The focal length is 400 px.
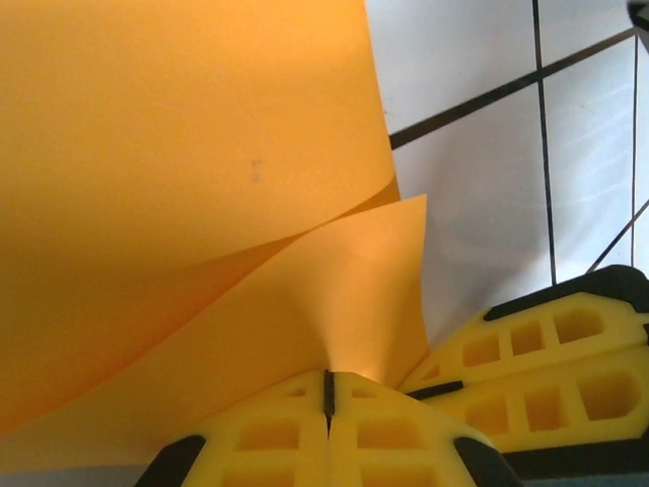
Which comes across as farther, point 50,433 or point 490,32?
point 490,32

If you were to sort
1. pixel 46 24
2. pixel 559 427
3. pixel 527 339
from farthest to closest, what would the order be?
pixel 527 339
pixel 559 427
pixel 46 24

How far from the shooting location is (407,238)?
10.6 centimetres

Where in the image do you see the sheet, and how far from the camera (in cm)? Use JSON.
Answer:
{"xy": [184, 152], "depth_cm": 6.9}

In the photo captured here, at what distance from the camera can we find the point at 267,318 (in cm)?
8.3

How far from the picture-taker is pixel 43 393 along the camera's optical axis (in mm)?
61

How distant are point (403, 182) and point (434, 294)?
3.7 cm

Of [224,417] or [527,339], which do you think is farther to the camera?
[527,339]

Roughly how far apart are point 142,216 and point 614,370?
0.096 metres

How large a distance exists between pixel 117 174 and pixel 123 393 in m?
0.037

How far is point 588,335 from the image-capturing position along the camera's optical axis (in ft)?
0.324

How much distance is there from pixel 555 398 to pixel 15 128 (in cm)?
11.0

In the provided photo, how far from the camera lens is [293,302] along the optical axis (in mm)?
86

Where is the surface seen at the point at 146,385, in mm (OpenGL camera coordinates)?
(-31, -24, -70)

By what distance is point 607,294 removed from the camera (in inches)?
3.81

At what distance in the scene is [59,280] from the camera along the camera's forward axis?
0.060 metres

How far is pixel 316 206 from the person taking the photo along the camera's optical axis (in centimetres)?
8.7

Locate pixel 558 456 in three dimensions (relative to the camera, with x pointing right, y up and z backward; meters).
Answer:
(0.044, -0.039, -0.075)
